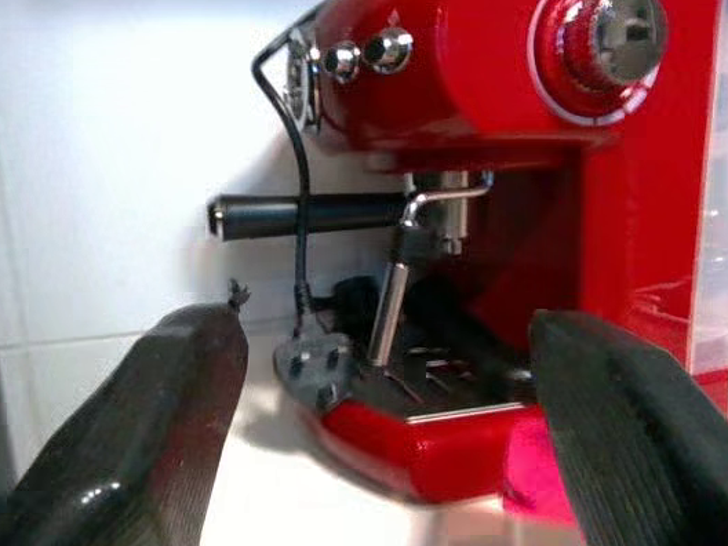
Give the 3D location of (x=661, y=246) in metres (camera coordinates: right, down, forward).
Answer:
(0.165, -0.015, 0.318)

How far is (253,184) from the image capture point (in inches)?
19.19

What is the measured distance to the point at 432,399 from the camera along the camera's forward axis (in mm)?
338

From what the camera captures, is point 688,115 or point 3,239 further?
point 3,239

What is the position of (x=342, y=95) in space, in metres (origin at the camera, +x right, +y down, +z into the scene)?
(-0.012, -0.098, 0.310)

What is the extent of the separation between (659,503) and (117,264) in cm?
46.3

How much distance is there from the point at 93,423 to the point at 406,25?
251 millimetres

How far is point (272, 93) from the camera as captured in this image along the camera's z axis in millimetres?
341

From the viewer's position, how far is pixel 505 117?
0.274 m

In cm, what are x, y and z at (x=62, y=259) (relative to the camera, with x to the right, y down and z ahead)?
(-24.5, -1.0, 44.4)

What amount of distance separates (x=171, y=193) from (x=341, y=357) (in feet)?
0.763

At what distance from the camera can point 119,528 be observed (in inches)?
2.21

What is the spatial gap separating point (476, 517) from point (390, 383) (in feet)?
0.326

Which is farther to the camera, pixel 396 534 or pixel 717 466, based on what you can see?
pixel 396 534

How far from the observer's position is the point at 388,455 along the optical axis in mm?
312

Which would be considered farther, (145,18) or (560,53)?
(145,18)

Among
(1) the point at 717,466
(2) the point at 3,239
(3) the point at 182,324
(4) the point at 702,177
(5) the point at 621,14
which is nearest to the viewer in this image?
(1) the point at 717,466

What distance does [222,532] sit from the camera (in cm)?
28.4

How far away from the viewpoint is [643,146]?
0.994ft

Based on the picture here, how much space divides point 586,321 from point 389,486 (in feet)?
0.836

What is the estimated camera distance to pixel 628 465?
69 millimetres

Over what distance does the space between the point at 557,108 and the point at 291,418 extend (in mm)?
268

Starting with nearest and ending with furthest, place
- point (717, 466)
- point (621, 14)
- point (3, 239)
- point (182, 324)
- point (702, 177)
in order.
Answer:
point (717, 466)
point (182, 324)
point (621, 14)
point (702, 177)
point (3, 239)
